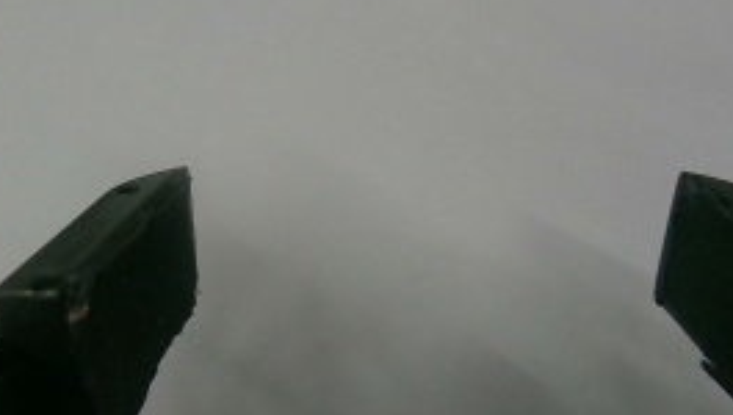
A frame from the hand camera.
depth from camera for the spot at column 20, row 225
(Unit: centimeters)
13.8
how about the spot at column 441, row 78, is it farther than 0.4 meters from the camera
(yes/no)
No
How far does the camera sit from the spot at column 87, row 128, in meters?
0.156
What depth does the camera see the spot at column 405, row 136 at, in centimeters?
16.4
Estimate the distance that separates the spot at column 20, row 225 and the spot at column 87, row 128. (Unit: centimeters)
3.1
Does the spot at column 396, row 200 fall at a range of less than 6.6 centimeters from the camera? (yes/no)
No
